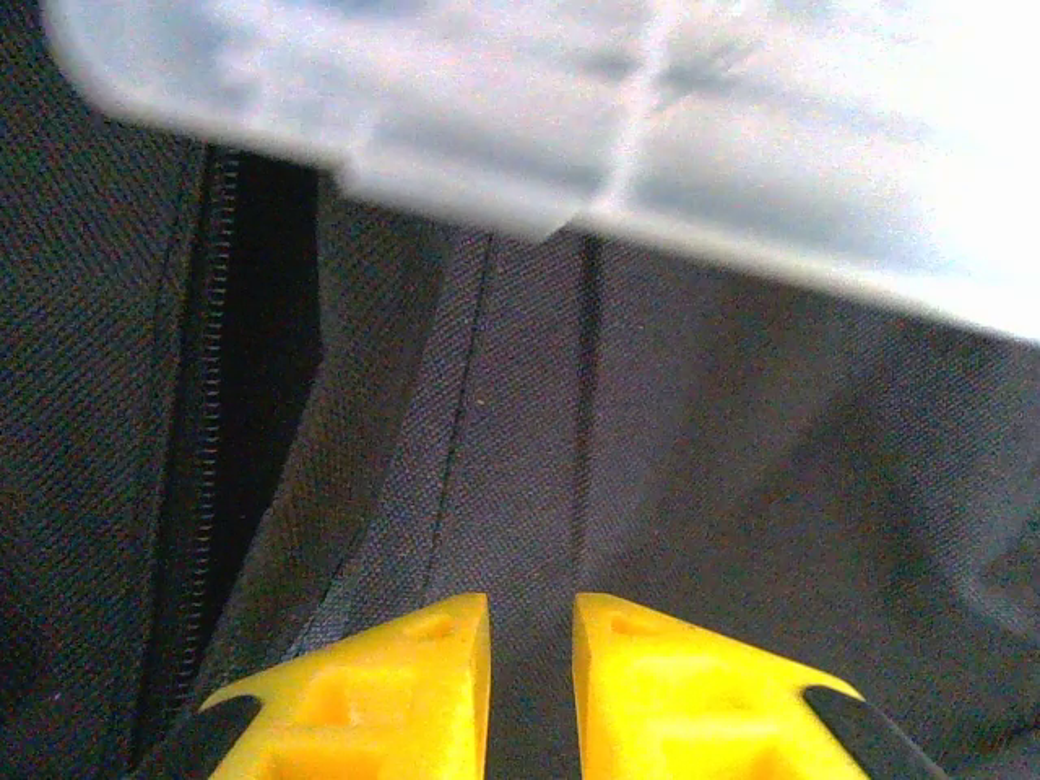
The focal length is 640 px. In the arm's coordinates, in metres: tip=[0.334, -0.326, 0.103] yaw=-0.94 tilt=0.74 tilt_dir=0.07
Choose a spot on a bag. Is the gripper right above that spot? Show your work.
Bag: at (489, 408)
Spot straight below the gripper: (459, 597)
Error right in the image ~ 0.005 m
Error up in the image ~ 0.036 m
Image right, in the arm's axes = (cos(yaw), sin(yaw)) = (cos(-0.94), sin(-0.94)) = (0.590, -0.808)
Image up, in the arm's axes = (-sin(yaw), cos(yaw)) = (0.808, 0.590)
Move = error right * image right + error up * image up = 0.005 * (0.590, -0.808) + 0.036 * (0.808, 0.590) = (0.032, 0.017) m
New position = tip + move = (0.334, -0.326) + (0.032, 0.017) = (0.366, -0.309) m
Distance to move = sqrt(0.032**2 + 0.017**2) = 0.036 m
Lined up (within 0.02 m)? 0.036 >= 0.02, so no
